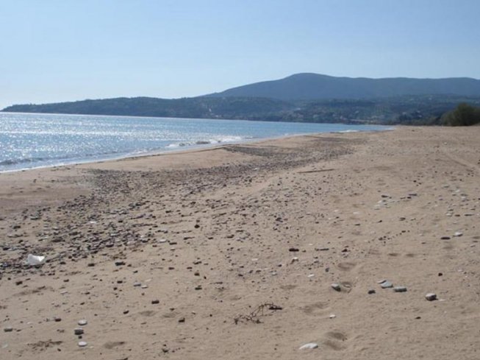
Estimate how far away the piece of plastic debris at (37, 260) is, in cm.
750.4
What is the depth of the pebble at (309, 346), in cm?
414.3
